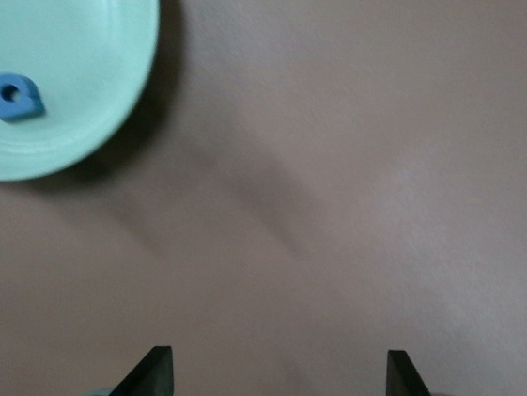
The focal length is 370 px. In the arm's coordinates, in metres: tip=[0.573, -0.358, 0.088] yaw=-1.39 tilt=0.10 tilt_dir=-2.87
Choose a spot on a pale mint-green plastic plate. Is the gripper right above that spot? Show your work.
Pale mint-green plastic plate: at (86, 51)
Going straight down, the gripper lands at: (287, 292)
Gap right in the picture ≈ -0.118 m
Gap up in the picture ≈ 0.159 m
Picture right, in the arm's axes = (cos(yaw), sin(yaw)) = (cos(-1.39), sin(-1.39)) = (0.180, -0.984)
Picture up, in the arm's axes = (-sin(yaw), cos(yaw)) = (0.984, 0.180)
Move = gap right * picture right + gap up * picture up = -0.118 * (0.180, -0.984) + 0.159 * (0.984, 0.180) = (0.135, 0.145) m
Target = tip + move = (0.573, -0.358) + (0.135, 0.145) = (0.708, -0.213) m
Length of the move = sqrt(0.135^2 + 0.145^2) = 0.198 m
Lined up (within 0.02 m)? 0.198 >= 0.02, so no
